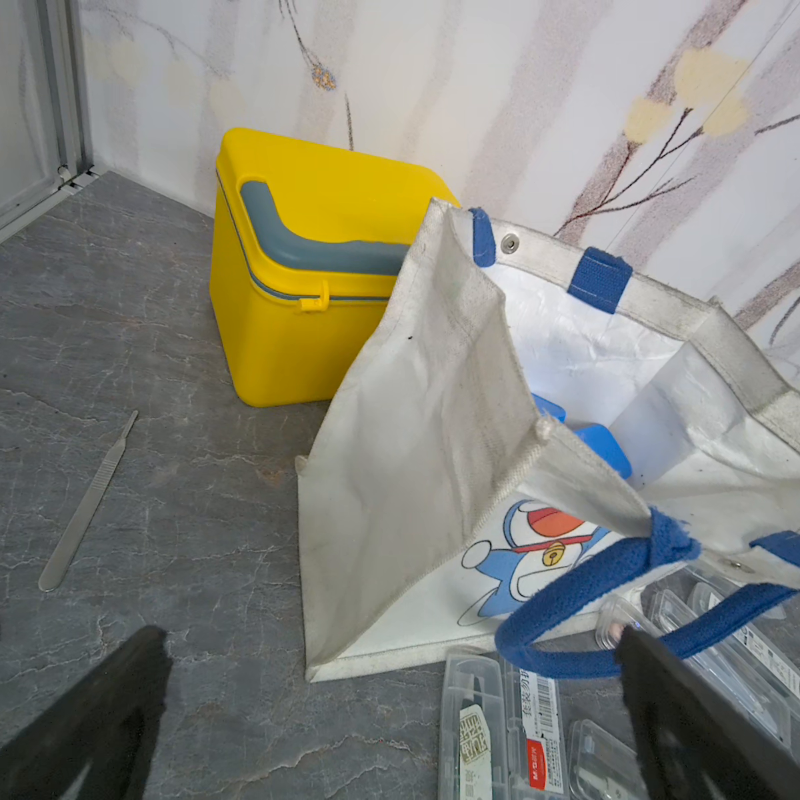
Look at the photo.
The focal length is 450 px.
Cropping away the half of the image with the thin metal blade handle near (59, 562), which half would be kept, left or right? Answer in JSON.

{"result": "right"}

Suppose the thin metal blade handle moved straight down the image without any sideways drift. Would it end up in the left half of the frame? Answer in JSON.

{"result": "yes"}

